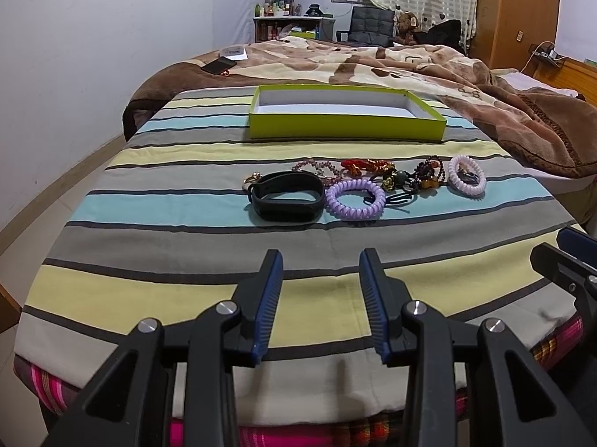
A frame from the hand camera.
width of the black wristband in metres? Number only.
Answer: 0.068
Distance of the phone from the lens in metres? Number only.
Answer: 0.895
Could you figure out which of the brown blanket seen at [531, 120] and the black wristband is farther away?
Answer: brown blanket
